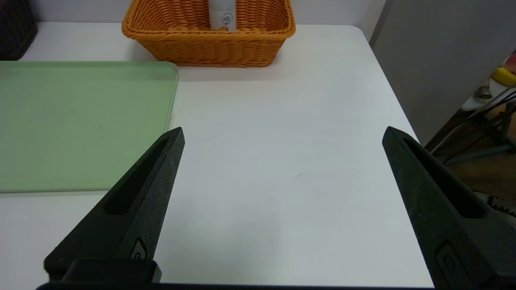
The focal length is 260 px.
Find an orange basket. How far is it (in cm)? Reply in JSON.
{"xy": [167, 23], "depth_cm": 56.7}
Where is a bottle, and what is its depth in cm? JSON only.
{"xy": [221, 14], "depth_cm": 46.2}
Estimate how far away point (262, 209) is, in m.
0.340
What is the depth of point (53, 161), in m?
0.367
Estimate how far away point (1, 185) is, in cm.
34.3
